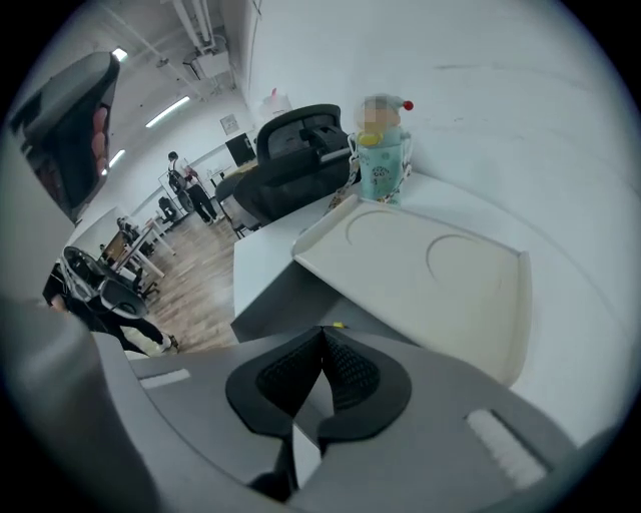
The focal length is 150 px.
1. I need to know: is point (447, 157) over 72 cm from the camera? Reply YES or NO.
NO
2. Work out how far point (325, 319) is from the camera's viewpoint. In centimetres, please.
18.5
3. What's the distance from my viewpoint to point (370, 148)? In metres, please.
0.198
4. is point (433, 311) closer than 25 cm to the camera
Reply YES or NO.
YES
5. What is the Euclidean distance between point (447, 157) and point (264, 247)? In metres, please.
0.535
